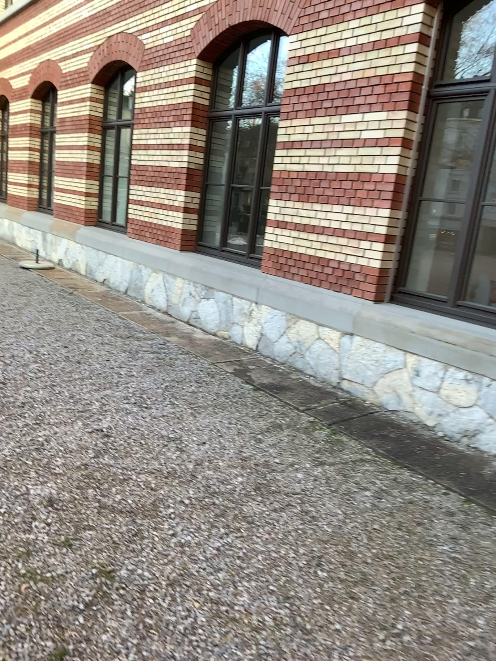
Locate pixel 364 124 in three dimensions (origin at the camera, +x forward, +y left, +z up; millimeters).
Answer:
(4672, -997, 1697)

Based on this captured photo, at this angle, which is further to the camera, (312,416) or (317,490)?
(312,416)

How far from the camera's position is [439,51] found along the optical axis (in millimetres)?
4359

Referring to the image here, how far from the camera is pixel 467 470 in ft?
11.6

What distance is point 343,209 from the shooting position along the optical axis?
192 inches

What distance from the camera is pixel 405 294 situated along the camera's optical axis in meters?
4.79

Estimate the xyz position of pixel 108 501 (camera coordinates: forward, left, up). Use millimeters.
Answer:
(2779, 702, -900)

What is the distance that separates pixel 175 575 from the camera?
2.30 meters

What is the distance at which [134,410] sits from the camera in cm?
395

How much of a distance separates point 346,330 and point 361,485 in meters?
1.85

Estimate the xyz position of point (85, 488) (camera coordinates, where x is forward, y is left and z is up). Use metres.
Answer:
(2.87, 0.85, -0.86)

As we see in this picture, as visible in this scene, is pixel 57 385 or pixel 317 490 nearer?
pixel 317 490

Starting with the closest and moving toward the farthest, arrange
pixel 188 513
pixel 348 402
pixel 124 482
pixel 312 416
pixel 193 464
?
pixel 188 513, pixel 124 482, pixel 193 464, pixel 312 416, pixel 348 402

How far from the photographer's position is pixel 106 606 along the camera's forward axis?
2086mm

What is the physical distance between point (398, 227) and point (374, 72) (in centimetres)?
130

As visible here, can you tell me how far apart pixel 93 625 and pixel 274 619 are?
0.68 m

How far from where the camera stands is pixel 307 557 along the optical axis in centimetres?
252

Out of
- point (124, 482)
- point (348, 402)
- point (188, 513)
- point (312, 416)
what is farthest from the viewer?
point (348, 402)

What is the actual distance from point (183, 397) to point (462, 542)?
2278 millimetres

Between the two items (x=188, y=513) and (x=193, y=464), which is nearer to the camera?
(x=188, y=513)

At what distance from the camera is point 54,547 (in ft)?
7.81

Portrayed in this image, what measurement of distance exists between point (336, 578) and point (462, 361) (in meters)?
2.16

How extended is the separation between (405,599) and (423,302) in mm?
2738
